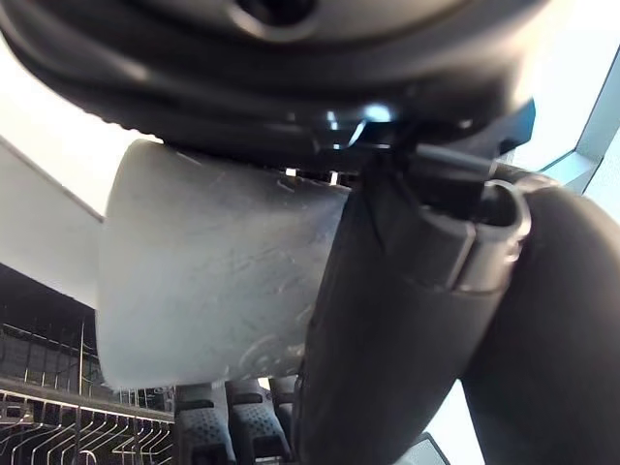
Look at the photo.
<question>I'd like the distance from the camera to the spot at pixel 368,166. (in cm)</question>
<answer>Looks like 6.1cm.</answer>
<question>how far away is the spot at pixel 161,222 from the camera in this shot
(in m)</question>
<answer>Approximately 0.072m.</answer>
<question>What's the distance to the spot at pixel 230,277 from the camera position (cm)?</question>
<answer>Somewhere near 7.8cm.</answer>
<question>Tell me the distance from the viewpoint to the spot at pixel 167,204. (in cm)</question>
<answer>I'd say 7.2cm.</answer>
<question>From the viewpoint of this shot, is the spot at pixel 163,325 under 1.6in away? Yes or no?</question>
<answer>No.</answer>
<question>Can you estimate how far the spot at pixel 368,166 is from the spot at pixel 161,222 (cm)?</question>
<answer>Around 5.1cm, point to point.</answer>
